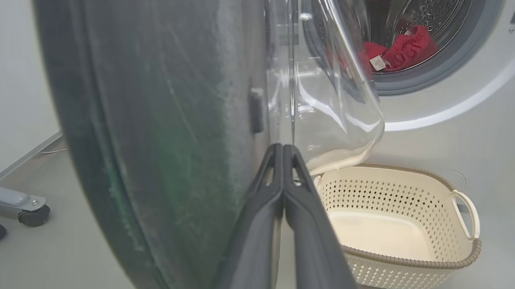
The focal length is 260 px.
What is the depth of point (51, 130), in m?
0.784
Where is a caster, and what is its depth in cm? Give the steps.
Position in the image: (32, 218)
Edge pixels: (19, 221), (49, 213)
Size in the image = √((49 - 19)² + (221 - 213)²) = 31 px
True size ≈ 7.2 cm
Distance = focal length × true size / size in the image = 260 × 7.2 / 31 = 60.4 cm
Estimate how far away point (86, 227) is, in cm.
57.9
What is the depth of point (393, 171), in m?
0.539
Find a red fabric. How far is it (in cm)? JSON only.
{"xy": [414, 47], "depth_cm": 51.4}
